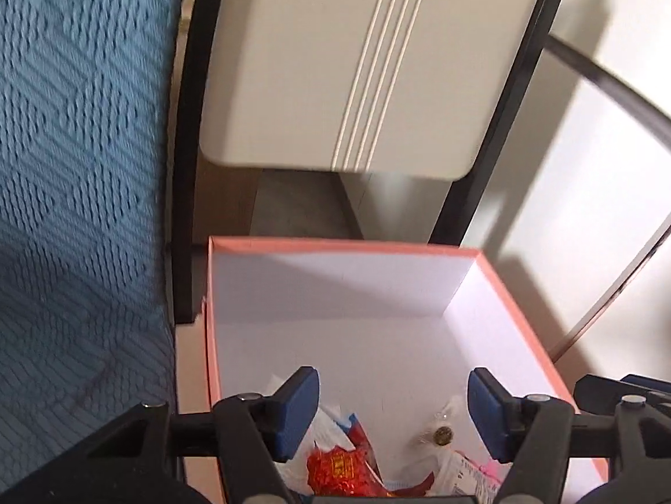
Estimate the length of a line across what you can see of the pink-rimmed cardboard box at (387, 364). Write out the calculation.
True size ≈ 24.3 cm
Opposite edges: (383, 476), (393, 242)
Size in pixels = sqrt((393 - 383)^2 + (476 - 242)^2) = 234 px
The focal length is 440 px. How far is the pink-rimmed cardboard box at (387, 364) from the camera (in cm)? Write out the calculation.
Distance = focal length * true size / size in pixels = 440 * 24.3 / 234 = 45.7 cm
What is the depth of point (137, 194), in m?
0.34
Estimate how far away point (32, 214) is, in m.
0.30
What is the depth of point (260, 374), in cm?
43.1
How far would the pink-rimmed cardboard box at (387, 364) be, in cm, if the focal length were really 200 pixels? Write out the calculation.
Distance = focal length * true size / size in pixels = 200 * 24.3 / 234 = 20.8 cm
